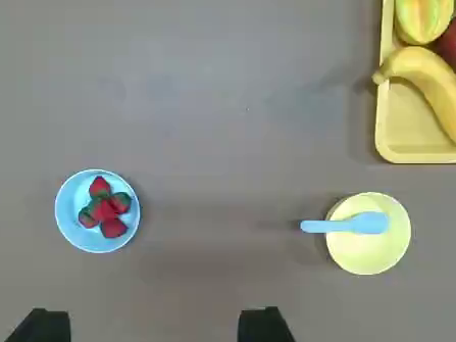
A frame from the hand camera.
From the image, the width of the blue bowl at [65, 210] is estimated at 0.121 metres.
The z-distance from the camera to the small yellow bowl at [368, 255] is 0.576 metres.
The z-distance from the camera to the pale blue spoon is 0.550 metres.
